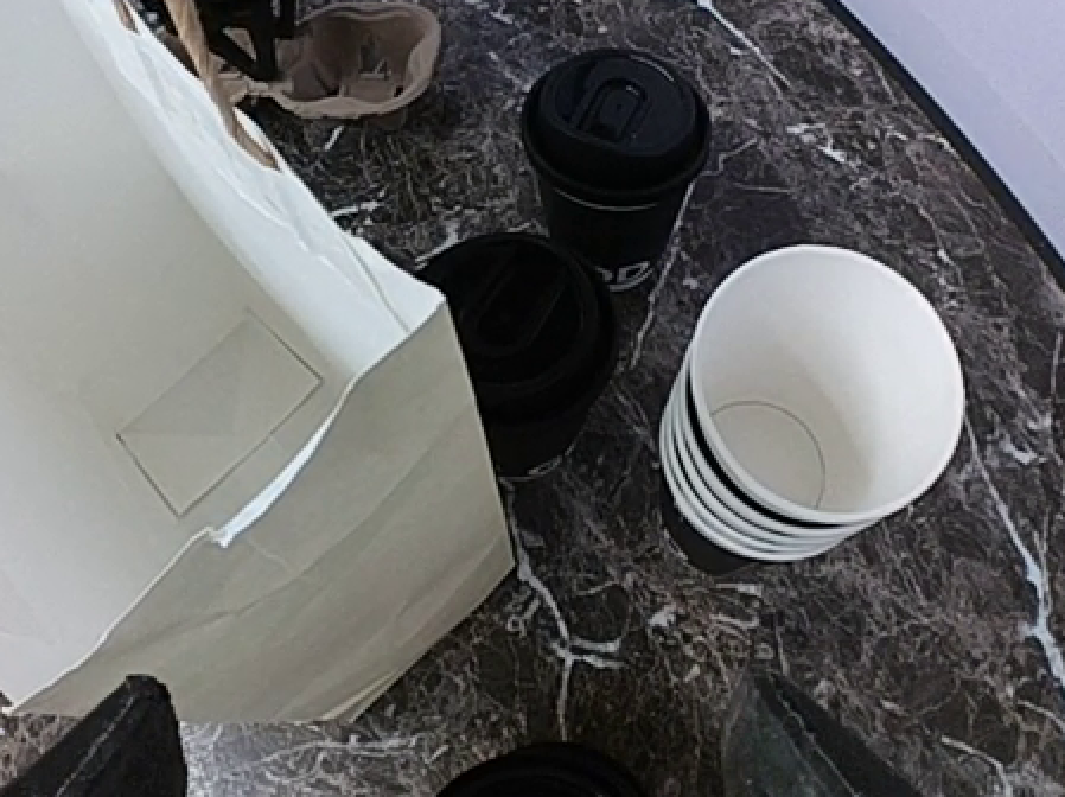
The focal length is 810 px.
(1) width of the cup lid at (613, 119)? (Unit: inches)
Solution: Probably around 3.3 inches.
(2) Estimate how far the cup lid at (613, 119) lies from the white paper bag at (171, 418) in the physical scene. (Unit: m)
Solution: The distance is about 0.284 metres.
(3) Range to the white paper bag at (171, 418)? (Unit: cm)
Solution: Approximately 43.6 centimetres.
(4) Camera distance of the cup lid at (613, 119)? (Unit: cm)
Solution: About 35.2 centimetres.
